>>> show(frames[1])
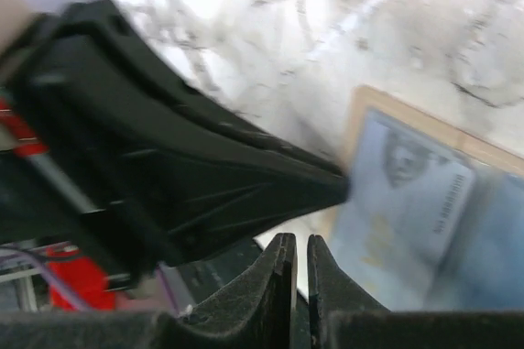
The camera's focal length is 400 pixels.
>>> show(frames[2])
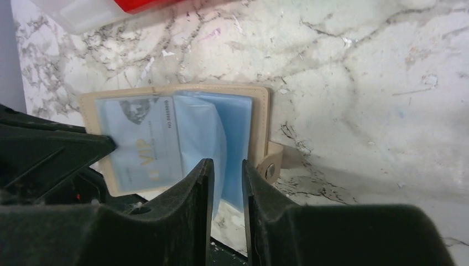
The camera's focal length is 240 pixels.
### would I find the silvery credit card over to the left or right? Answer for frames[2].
left

